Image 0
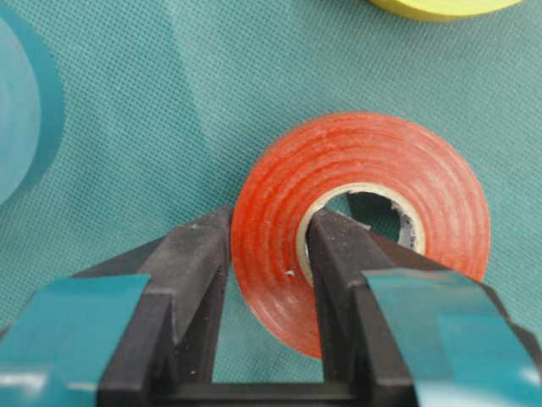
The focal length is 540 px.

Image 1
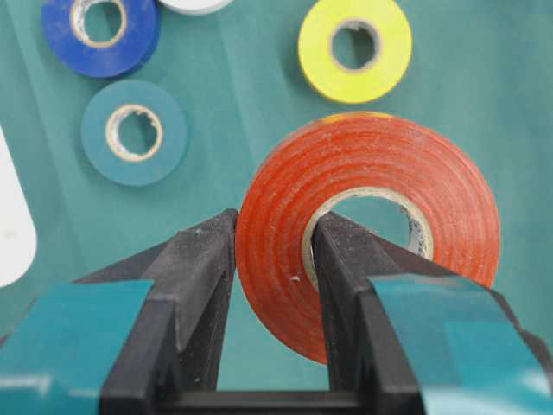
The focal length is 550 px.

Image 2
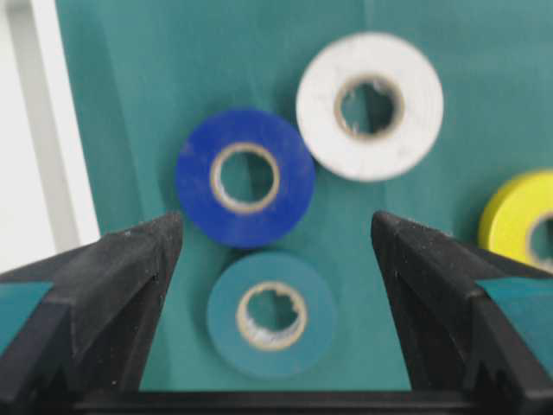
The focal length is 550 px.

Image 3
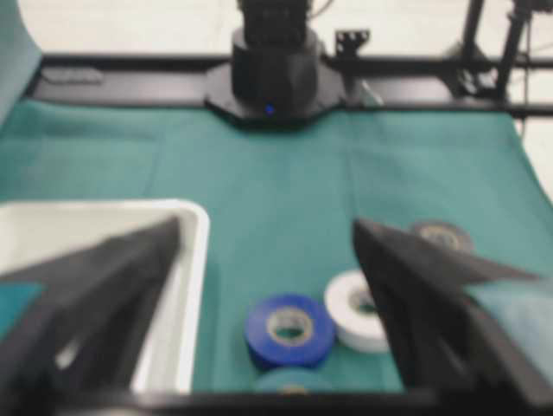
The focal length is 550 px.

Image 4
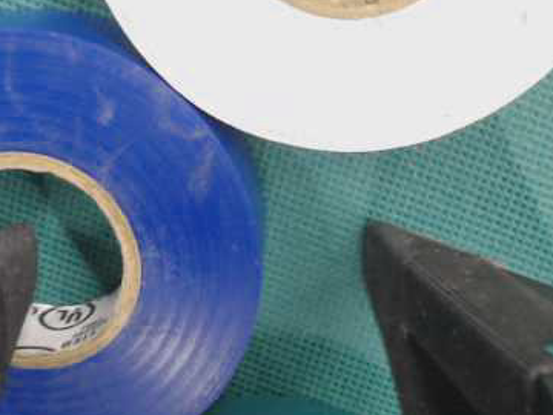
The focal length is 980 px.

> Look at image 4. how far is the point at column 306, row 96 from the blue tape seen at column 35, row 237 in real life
Somewhere around 5 cm.
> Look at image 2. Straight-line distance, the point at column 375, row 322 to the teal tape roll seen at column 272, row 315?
~6 cm
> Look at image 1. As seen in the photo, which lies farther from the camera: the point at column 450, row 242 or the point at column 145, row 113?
Farther: the point at column 145, row 113
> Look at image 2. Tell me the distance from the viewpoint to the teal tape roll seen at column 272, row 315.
32 cm from the camera.
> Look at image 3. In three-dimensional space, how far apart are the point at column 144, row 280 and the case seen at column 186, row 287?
~35 cm
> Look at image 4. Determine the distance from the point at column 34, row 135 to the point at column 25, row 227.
approx 2 cm
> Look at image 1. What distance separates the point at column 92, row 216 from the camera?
The depth is 39 cm.
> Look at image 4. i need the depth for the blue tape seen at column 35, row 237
The depth is 16 cm.
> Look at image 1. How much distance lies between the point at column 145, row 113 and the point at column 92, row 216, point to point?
Looks like 9 cm.
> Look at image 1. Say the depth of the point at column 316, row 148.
14 cm or so.
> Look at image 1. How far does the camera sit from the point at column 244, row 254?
Maybe 15 cm.
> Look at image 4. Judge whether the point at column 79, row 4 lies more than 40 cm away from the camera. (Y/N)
N
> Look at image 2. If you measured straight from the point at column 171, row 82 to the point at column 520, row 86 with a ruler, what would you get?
Somewhere around 19 cm.
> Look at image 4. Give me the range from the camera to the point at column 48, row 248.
It's 17 cm away.
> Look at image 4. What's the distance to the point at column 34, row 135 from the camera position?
Roughly 15 cm from the viewpoint.
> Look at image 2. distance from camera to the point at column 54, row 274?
The point at column 54, row 274 sits about 11 cm away.
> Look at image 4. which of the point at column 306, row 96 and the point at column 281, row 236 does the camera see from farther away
The point at column 281, row 236 is further.
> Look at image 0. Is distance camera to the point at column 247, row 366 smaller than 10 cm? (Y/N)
N
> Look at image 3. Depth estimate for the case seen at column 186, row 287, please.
The camera is 49 cm from the case seen at column 186, row 287.
